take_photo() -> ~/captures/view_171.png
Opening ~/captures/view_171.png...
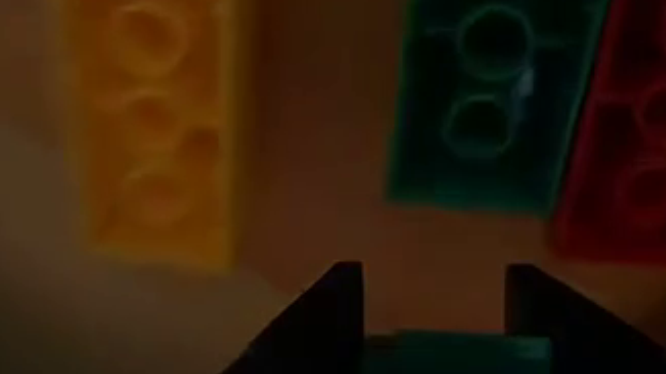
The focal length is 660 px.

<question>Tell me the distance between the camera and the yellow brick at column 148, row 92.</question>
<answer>12.3 cm</answer>
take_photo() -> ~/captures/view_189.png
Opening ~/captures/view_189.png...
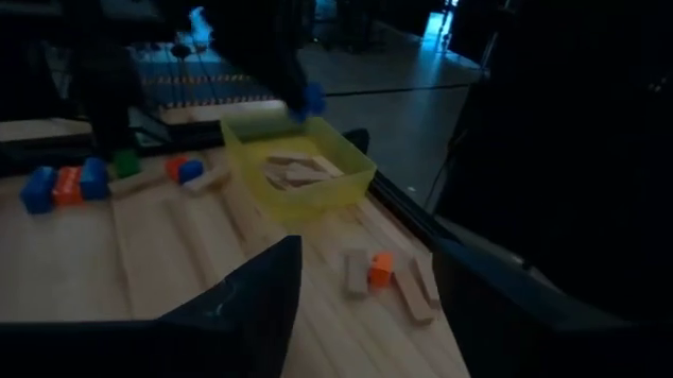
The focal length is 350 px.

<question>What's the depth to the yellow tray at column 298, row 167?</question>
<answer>61.2 cm</answer>
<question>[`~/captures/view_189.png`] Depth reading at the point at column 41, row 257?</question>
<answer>40.5 cm</answer>
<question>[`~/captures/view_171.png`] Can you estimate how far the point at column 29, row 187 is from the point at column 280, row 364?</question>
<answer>12.0 cm</answer>
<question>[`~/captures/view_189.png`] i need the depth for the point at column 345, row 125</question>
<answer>278.5 cm</answer>
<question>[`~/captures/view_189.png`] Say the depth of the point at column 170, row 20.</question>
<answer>20.8 cm</answer>
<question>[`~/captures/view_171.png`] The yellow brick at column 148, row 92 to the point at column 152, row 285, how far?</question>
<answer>7.1 cm</answer>
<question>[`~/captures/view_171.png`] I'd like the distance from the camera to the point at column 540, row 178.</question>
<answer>12.2 cm</answer>
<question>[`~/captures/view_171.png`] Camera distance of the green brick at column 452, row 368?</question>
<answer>8.0 cm</answer>
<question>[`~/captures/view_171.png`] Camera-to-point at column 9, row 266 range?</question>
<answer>18.2 cm</answer>
